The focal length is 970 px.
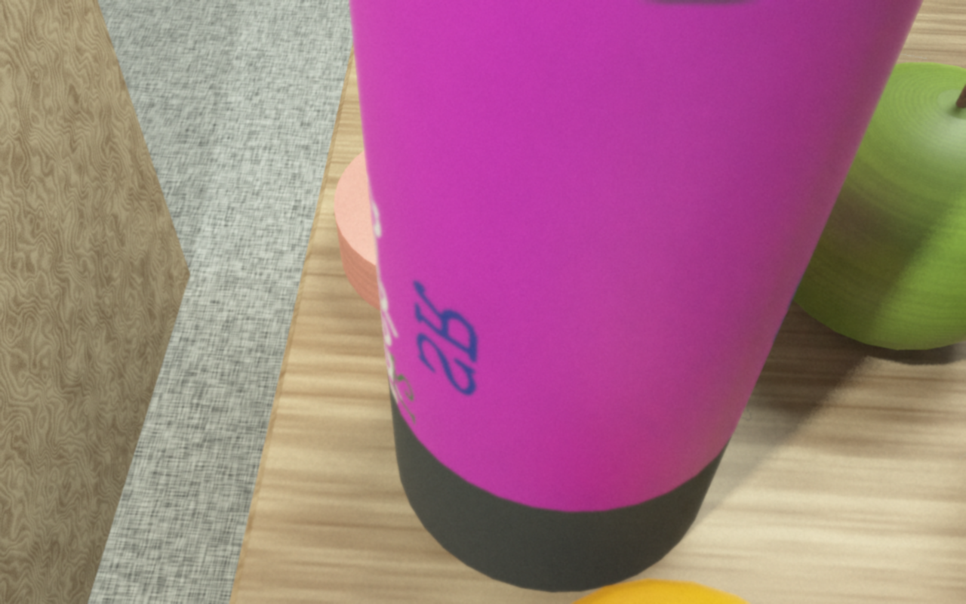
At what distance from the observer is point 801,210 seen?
0.128 meters

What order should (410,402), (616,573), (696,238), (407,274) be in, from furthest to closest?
1. (616,573)
2. (410,402)
3. (407,274)
4. (696,238)

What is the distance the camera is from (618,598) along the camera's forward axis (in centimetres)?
16.1

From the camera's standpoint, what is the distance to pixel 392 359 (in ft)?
0.600

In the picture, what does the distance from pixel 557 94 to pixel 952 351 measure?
19.2 centimetres

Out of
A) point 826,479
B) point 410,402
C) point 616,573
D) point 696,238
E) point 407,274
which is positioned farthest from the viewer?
point 826,479

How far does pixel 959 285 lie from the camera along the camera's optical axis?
0.212m

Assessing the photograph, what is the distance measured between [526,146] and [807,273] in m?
0.138

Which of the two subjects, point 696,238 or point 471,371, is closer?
point 696,238

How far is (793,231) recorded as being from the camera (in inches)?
5.17

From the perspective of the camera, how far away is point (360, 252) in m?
0.247

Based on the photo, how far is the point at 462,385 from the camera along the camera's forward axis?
0.525ft

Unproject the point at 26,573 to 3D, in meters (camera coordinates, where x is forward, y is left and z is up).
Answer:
(0.756, 0.355, -0.211)

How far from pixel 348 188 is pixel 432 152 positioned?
0.141 metres

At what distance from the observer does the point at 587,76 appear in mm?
102

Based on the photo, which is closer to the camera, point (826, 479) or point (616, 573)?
point (616, 573)

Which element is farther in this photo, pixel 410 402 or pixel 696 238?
pixel 410 402

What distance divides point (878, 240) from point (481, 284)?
116 millimetres

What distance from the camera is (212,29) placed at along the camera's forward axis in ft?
4.576

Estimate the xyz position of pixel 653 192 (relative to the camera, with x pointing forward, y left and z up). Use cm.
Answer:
(11.5, -2.0, 1.3)

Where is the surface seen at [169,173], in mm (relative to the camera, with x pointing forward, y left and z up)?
(1214, 392, 161)

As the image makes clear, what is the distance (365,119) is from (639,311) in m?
0.048

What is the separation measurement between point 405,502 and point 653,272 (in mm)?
118
